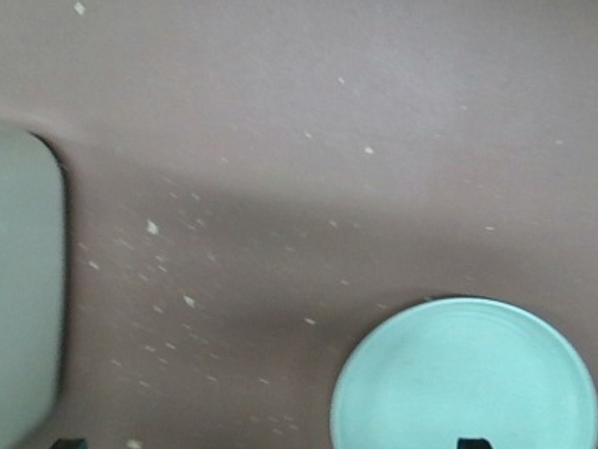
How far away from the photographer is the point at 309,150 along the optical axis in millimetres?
478

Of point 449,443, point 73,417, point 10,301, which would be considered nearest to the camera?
point 10,301

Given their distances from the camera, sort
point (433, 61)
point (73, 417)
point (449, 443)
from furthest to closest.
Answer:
point (73, 417) → point (449, 443) → point (433, 61)

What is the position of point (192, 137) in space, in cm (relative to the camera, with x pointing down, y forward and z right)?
(-6.8, 48.5, -8.3)

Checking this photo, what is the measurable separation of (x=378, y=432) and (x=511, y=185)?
0.721ft

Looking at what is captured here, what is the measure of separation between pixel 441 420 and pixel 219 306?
0.651 ft

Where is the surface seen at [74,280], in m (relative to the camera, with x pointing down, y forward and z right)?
(0.046, 0.510, -0.182)

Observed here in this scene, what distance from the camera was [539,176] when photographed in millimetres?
465

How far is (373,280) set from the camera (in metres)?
0.49

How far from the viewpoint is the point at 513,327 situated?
47.3 cm

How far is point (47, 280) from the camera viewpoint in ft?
1.53

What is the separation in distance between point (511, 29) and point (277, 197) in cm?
21.5

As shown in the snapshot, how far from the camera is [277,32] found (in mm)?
468

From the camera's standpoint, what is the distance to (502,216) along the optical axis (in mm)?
472

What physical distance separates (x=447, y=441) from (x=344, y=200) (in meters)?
0.21

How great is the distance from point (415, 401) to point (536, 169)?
203 mm

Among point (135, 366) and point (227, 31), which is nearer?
point (227, 31)

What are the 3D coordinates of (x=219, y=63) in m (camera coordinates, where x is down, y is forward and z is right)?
(-0.123, 0.475, -0.060)

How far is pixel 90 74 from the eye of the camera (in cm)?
48.6

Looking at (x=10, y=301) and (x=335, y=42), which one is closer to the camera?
(x=10, y=301)

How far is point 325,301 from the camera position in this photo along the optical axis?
49.4 centimetres

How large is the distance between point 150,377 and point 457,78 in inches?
13.42

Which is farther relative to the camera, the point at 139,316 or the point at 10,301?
the point at 139,316
